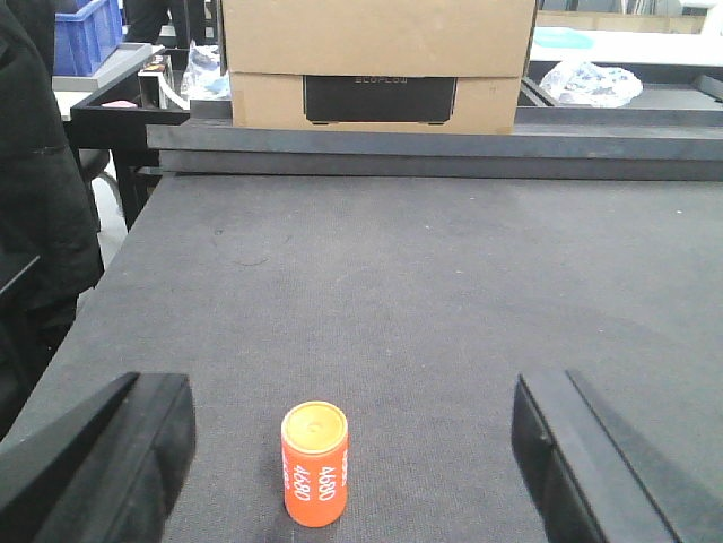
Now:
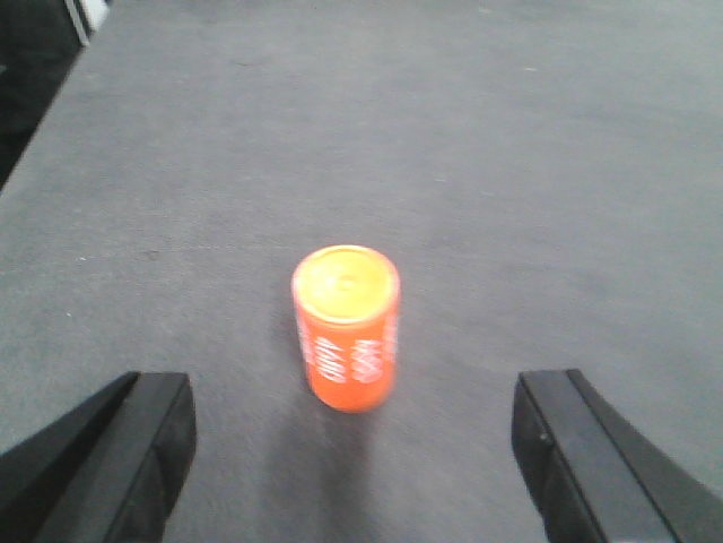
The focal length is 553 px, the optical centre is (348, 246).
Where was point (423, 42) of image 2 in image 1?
[380, 249]
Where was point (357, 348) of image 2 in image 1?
[321, 474]
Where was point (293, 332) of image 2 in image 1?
[274, 469]
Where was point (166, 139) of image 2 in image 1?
[184, 322]
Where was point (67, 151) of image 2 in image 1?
[107, 331]
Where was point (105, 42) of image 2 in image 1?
[137, 246]
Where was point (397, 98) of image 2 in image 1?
[358, 292]
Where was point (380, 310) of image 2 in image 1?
[337, 445]
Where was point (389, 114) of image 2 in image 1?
[352, 304]
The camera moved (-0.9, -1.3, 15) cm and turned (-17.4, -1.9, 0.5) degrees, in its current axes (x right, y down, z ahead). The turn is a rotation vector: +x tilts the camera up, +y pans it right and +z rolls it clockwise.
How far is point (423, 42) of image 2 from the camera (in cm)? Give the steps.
Match in image 1: (380, 249)
Lens distortion: small
Without the rotation = (380, 249) rotated by (17.4, 1.9, -0.5) degrees = (400, 75)
Disparity in y = 75 - 42 = 33 px
Pixels from centre = 75 - 246 = -171 px
Depth = (focal length * move down - pixels from centre * move ahead) / disparity = (553 * (-1.3) - (-171) * 15) / 33 = (-718.9 - (-2565)) / 33 = 1846.1 / 33 = 55.9 cm
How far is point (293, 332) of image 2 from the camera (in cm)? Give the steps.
Match in image 1: (274, 469)
Lens distortion: small
Without the rotation = (274, 469) rotated by (17.4, 1.9, -0.5) degrees = (298, 290)
Disparity in y = 290 - 332 = -42 px
Pixels from centre = 290 - 246 = 44 px
Depth = (focal length * move down - pixels from centre * move ahead) / disparity = (553 * (-1.3) - 44 * 15) / (-42) = (-718.9 - 660) / (-42) = -1378.9 / (-42) = 32.8 cm
